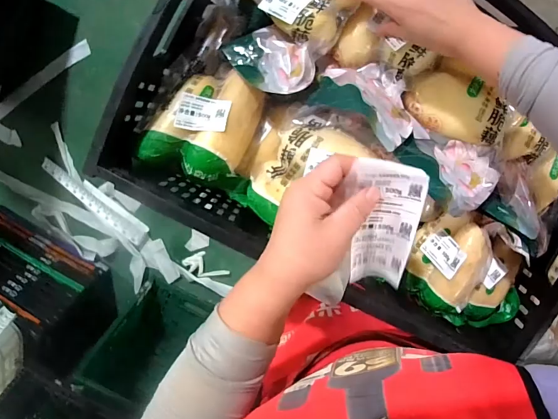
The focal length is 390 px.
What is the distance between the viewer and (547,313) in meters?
0.421

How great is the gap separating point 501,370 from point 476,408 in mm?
46

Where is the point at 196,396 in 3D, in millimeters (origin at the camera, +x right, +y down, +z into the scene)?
(-72, 155, 294)

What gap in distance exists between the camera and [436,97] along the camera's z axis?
1.357 feet

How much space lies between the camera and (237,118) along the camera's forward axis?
0.422 m

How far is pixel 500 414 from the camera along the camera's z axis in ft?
0.583

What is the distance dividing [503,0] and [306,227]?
0.327 metres

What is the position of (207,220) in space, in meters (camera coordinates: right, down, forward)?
(-0.075, 0.010, 0.399)

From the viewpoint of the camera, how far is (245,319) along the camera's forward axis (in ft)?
0.980

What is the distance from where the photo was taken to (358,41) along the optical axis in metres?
0.425

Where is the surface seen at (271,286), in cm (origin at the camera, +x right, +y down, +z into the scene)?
(-0.6, 6.0, 29.9)

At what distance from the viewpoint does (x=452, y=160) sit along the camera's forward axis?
0.416m

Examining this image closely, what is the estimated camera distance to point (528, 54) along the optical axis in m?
0.263

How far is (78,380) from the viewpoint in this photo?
0.758 metres
